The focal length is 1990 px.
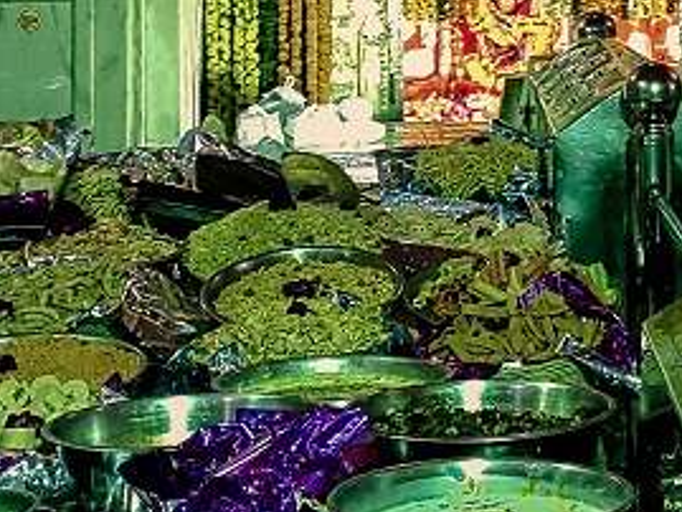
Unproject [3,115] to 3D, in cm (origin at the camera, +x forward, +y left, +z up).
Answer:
(618, 102, 43)

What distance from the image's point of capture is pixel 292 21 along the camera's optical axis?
20.8ft

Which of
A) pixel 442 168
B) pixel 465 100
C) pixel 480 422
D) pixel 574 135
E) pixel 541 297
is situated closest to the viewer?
pixel 480 422

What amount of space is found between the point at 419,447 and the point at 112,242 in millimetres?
1631

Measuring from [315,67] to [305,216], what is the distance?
2.69 metres

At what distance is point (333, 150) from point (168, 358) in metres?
2.67

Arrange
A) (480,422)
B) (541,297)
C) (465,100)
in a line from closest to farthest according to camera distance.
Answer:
1. (480,422)
2. (541,297)
3. (465,100)

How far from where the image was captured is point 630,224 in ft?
10.2

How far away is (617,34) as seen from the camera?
680cm

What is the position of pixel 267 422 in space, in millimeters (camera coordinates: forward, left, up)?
(2204, 79, -181)

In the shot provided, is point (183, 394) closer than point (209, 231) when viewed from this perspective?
Yes

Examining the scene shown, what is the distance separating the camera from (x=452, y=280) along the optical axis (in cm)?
321

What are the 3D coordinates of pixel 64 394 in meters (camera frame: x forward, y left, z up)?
(2.58, 0.35, -0.17)

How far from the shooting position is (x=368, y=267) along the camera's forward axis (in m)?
3.40

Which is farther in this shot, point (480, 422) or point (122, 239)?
point (122, 239)

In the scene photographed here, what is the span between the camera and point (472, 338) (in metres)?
2.90

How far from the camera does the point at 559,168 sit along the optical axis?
357 centimetres

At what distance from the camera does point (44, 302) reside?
10.5 ft

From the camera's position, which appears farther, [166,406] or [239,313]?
[239,313]

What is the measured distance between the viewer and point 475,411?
231 centimetres

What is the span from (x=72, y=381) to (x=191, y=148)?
6.31 ft

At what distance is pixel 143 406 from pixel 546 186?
77.3 inches

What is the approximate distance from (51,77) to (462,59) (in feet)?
4.91
